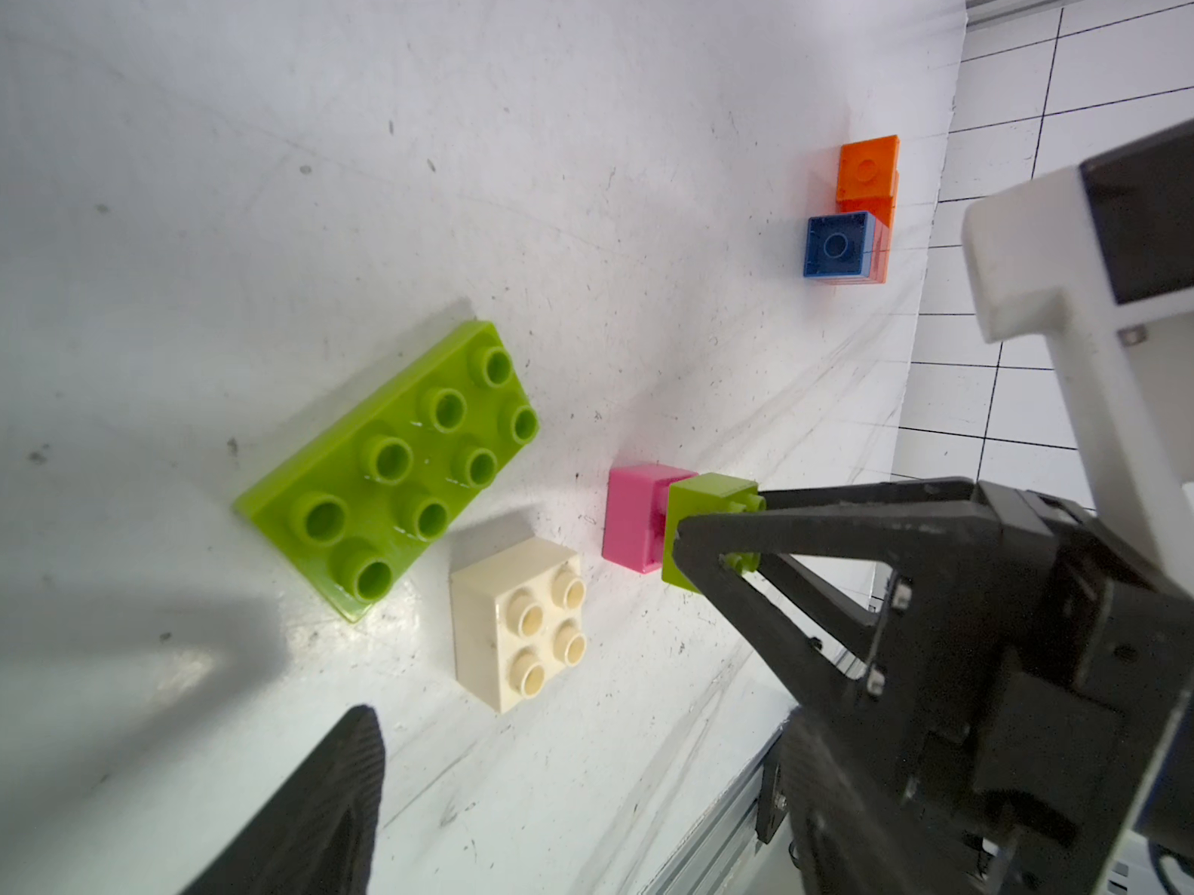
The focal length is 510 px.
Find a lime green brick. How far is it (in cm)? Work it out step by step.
Location: (369, 494)
Edges: (293, 563), (508, 355)
Span in pixels = sqrt((508 - 293)^2 + (563 - 355)^2) = 299 px
Physical span ≈ 6.1 cm
Depth = focal length * physical span / span in pixels = 510 * 6.1 / 299 = 10.4 cm
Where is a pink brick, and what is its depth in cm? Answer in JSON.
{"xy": [636, 510], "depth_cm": 17.9}
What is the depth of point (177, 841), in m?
0.094
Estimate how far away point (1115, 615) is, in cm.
8.8
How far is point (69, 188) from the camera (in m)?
0.071
